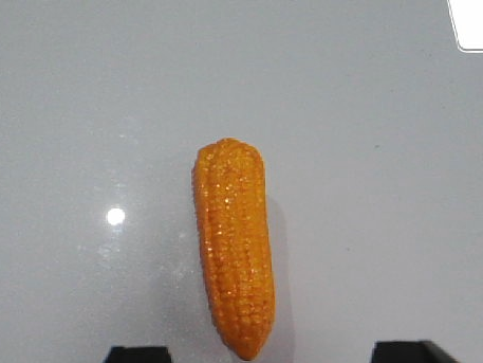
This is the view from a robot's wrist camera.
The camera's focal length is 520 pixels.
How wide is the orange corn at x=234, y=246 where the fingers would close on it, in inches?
1.6 inches

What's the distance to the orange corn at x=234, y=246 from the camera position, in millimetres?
292 millimetres

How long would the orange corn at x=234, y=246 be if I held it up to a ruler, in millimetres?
134 millimetres

